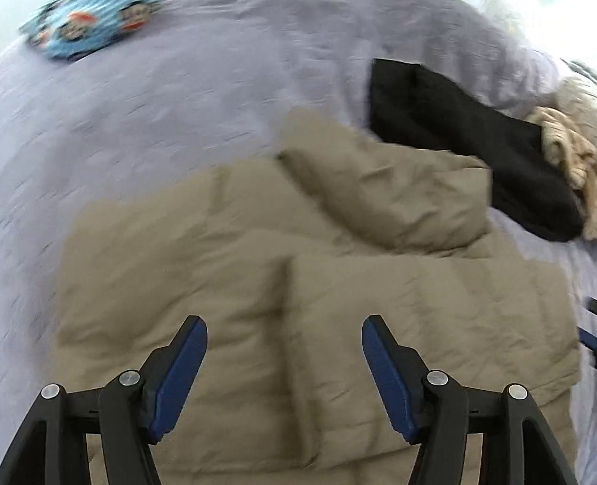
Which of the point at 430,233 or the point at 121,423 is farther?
the point at 430,233

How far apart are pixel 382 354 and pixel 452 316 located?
0.158 metres

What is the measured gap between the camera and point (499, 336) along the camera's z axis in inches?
8.37

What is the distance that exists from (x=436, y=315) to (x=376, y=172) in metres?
0.130

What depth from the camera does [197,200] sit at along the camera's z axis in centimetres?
21.0

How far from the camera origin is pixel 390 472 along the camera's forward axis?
152 millimetres

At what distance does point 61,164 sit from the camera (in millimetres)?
226

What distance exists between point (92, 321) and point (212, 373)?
8.4 cm

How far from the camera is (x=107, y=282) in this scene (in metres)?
0.155

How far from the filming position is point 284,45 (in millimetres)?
441

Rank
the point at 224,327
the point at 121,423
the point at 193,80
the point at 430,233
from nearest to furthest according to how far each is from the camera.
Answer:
the point at 121,423, the point at 224,327, the point at 430,233, the point at 193,80

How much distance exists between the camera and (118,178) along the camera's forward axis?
0.241 m

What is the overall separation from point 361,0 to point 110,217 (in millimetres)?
758

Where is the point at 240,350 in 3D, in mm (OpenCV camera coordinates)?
(-36, 68, 172)

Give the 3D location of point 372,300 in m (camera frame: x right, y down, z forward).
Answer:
(0.054, 0.042, 0.206)

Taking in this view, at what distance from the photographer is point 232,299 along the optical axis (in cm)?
18.4

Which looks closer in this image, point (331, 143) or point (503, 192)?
point (331, 143)

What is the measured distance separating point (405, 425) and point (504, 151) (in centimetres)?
50.3

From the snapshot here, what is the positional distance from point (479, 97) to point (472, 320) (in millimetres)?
670

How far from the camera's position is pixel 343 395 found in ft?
0.550

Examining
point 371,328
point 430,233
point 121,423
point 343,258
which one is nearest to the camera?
point 121,423

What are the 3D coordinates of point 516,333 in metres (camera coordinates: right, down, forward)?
(0.219, 0.090, 0.219)

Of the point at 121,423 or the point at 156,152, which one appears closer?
the point at 121,423
